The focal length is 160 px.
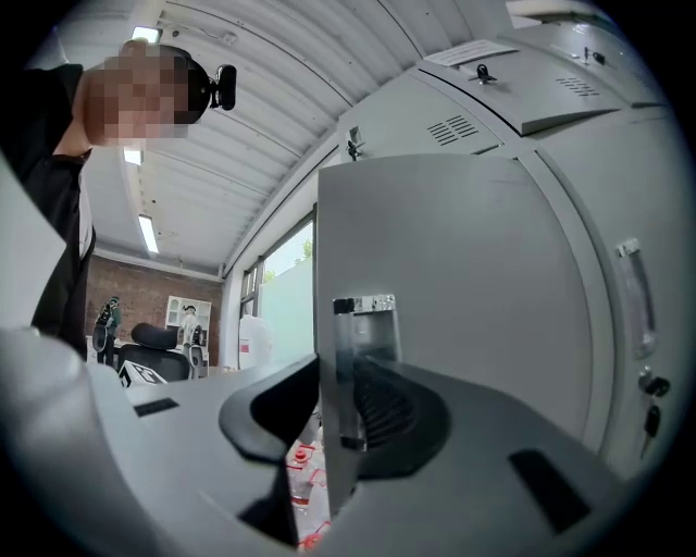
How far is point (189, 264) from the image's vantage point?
126.41 inches

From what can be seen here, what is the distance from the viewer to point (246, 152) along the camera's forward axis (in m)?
1.360

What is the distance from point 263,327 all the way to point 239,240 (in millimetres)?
2375

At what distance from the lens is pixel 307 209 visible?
193.8 cm

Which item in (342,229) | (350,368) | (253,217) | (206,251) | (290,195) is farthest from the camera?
(206,251)

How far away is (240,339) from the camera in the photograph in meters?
1.094

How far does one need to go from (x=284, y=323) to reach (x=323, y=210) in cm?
208.0

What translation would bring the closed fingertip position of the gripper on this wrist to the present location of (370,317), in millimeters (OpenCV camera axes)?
(26, -26, 2)

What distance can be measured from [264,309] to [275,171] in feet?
6.555

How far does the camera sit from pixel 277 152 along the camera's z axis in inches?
57.09

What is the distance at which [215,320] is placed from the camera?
3463mm

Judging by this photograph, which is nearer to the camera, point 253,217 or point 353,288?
point 353,288

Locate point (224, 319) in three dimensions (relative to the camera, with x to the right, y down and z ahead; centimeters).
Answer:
(-265.6, 96.0, 319.1)

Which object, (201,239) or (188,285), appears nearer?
(201,239)

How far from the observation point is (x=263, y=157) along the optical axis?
146.2cm

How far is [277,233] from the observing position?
2352 mm

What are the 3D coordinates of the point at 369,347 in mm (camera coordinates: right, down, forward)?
(18, 48, 105)

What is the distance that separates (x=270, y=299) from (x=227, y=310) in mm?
1564

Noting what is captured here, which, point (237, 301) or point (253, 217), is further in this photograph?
point (237, 301)

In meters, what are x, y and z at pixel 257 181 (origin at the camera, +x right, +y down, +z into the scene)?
(-1.060, -1.190, 1.748)

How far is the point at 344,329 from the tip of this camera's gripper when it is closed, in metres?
0.020

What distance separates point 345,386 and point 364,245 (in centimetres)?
10.1

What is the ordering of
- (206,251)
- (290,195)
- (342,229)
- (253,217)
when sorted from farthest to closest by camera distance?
(206,251) → (253,217) → (290,195) → (342,229)

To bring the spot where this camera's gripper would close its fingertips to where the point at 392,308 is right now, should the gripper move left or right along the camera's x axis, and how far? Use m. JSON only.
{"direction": "right", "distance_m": 0.041}

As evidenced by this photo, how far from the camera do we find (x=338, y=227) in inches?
4.92

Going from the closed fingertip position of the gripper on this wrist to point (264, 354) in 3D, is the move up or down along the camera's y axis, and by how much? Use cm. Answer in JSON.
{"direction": "down", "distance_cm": 52.1}

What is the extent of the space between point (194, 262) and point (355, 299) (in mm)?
5009
